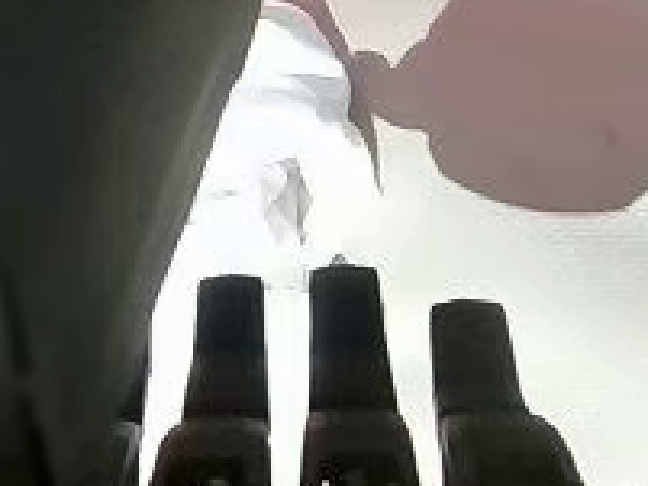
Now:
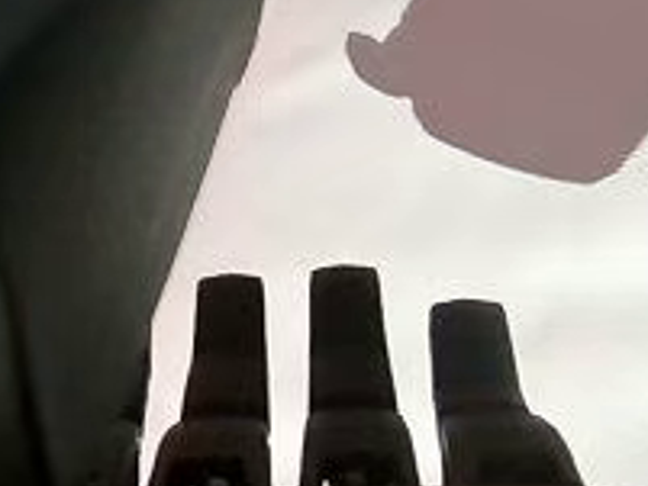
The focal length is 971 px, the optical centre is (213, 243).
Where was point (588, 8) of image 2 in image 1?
[439, 73]
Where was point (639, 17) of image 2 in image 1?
[477, 91]
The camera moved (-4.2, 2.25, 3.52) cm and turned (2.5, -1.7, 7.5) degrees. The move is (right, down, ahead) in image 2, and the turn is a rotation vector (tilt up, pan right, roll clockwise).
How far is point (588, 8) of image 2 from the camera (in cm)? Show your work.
Same point in image 1: (439, 73)
Lens distortion: small
Without the rotation = (439, 73) rotated by (-2.5, 1.7, -7.5) degrees = (446, 85)
Shift in x = 446 - 588 = -142 px
Pixels from centre = 446 - 213 = 233 px
Depth = (focal length * move right - pixels from centre * move ahead) / shift = (971 * (-4.2) - 233 * 3.52) / (-142) = (-4078.2 - 820.16) / (-142) = -4898.36 / (-142) = 34.5 cm
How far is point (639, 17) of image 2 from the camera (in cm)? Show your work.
Same point in image 1: (477, 91)
Lens distortion: small
Without the rotation = (477, 91) rotated by (-2.5, 1.7, -7.5) degrees = (487, 98)
Shift in x = 487 - 639 = -152 px
Pixels from centre = 487 - 213 = 274 px
Depth = (focal length * move right - pixels from centre * move ahead) / shift = (971 * (-4.2) - 274 * 3.52) / (-152) = (-4078.2 - 964.48) / (-152) = -5042.68 / (-152) = 33.2 cm
